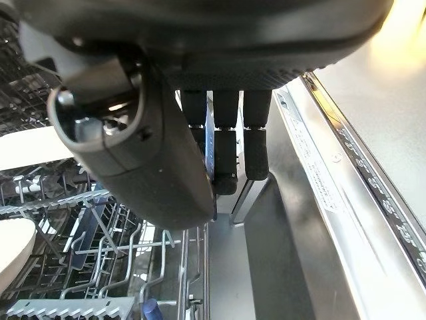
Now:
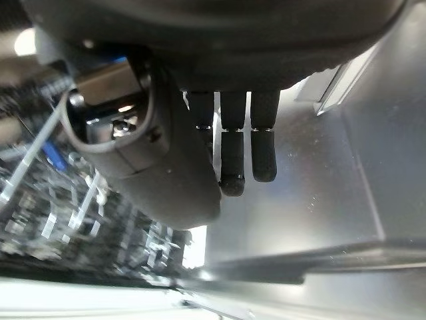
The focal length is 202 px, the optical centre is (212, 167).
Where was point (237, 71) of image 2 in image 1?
on the gripper
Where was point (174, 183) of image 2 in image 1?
on the gripper
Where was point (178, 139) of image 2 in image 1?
on the gripper
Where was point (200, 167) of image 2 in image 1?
on the gripper
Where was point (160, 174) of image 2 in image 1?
on the gripper
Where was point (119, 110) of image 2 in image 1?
moved
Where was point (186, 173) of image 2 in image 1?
on the gripper
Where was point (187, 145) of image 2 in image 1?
on the gripper
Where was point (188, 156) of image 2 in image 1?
on the gripper
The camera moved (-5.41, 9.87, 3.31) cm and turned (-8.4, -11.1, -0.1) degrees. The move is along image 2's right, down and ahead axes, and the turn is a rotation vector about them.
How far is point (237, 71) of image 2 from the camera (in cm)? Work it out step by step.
In image 1: it moves with the camera, so can't triangulate
Depth by eye ≈ 6.5 cm
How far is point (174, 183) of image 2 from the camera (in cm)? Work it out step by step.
In image 1: it moves with the camera, so can't triangulate
Depth by eye ≈ 6.6 cm
